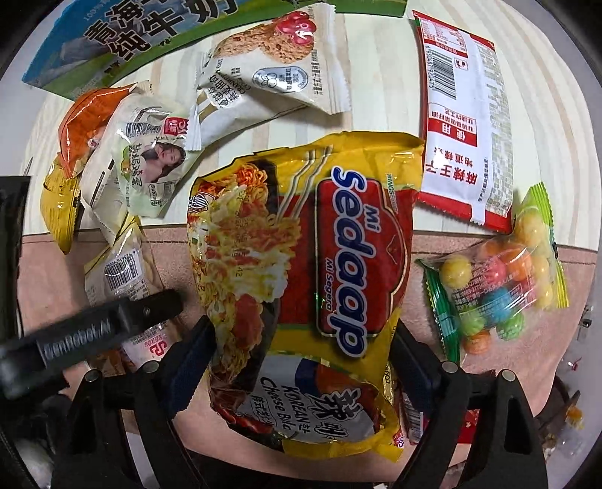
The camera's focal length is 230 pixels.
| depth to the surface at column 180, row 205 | 13.0cm |
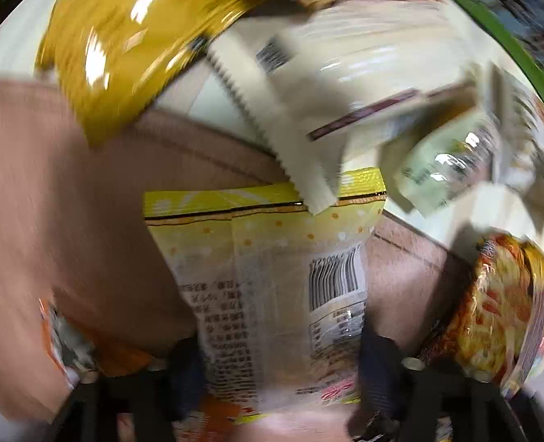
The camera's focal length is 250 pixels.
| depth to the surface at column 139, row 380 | 6.2cm |
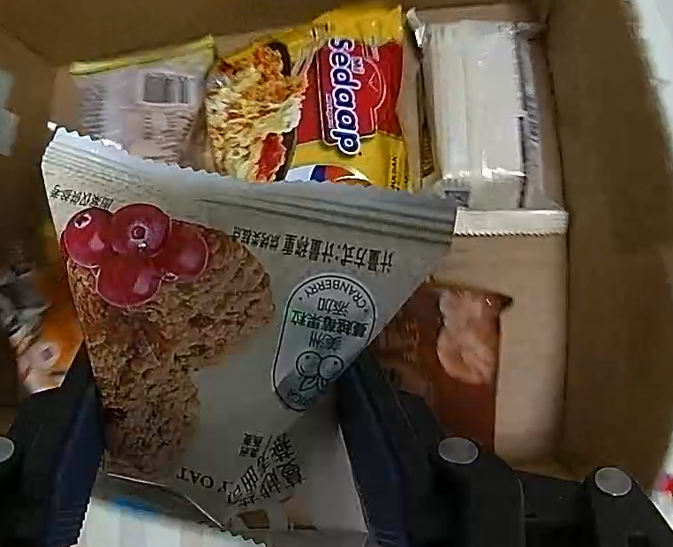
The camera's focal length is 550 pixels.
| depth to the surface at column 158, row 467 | 11.2cm |
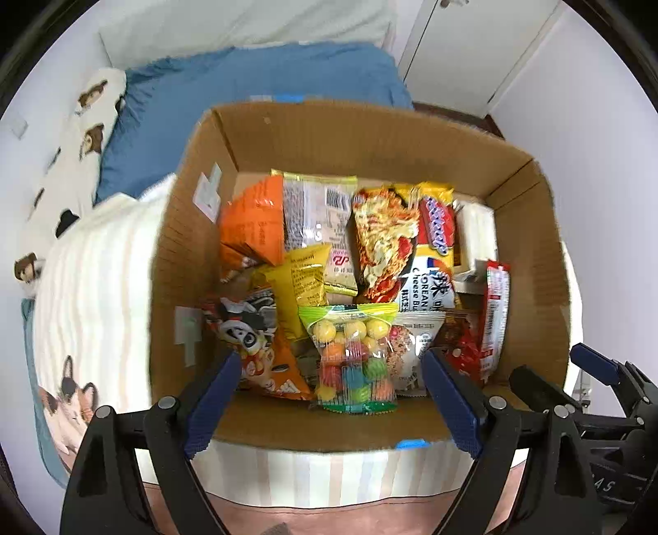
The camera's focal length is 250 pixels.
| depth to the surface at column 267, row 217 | 19.0cm |
